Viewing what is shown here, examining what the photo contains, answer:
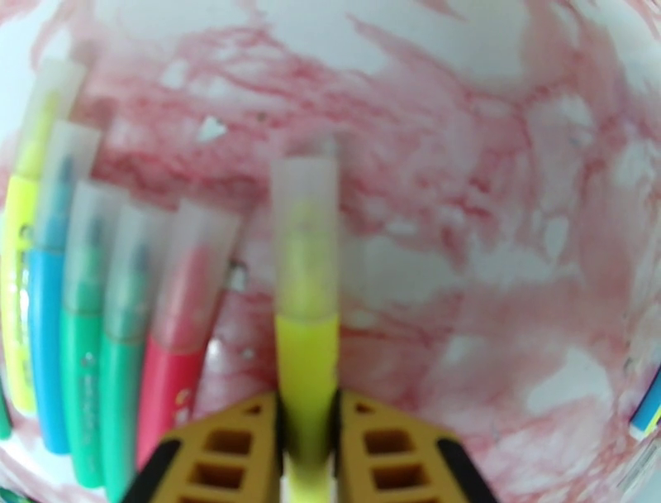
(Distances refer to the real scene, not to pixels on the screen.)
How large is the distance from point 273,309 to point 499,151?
75 mm

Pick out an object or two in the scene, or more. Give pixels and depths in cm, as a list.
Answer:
- yellow pen (306, 355): 7.6 cm
- pen caps (136, 248): 7.9 cm
- red pen (170, 363): 7.9 cm

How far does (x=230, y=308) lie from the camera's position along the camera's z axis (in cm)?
8.8

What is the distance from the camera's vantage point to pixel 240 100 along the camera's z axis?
0.261ft

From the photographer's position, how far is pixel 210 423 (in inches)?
2.70

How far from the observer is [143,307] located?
0.08 meters

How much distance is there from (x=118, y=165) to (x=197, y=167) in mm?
24

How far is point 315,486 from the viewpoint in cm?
8.2

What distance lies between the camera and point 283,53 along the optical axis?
7.8 centimetres

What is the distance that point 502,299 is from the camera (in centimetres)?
8.8

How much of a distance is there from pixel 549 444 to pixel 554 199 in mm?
109

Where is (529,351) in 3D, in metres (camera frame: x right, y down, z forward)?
(0.072, 0.037, 0.092)

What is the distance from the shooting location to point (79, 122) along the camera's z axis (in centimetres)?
7.9

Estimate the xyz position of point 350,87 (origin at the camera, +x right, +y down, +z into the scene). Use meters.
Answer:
(0.009, -0.037, 0.079)

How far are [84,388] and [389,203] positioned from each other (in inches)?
4.13
